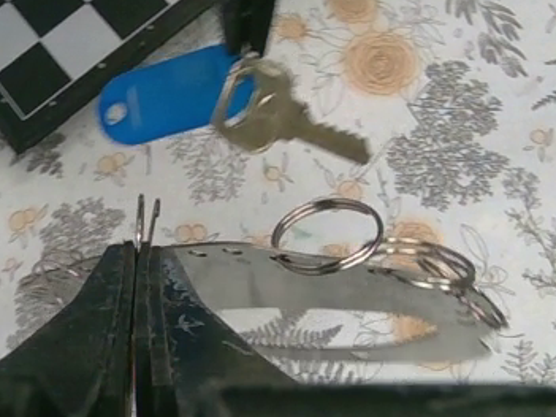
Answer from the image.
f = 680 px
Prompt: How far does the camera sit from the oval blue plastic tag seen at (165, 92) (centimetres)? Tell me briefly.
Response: Approximately 19.2 centimetres.

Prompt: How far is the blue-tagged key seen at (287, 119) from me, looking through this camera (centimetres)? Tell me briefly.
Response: About 19.4 centimetres.

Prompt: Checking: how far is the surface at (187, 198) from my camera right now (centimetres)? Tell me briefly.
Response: Close to 37.5 centimetres.

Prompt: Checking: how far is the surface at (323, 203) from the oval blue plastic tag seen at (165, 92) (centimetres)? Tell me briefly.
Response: roughly 19.2 centimetres

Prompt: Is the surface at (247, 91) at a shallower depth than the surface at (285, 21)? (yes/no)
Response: yes

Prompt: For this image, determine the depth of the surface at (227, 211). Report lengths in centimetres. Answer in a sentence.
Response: I'd estimate 37.4 centimetres.

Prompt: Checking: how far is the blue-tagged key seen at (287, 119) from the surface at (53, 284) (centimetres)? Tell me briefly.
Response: Best guess: 22.0 centimetres.

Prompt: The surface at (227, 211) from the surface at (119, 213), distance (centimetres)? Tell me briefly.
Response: roughly 6.0 centimetres

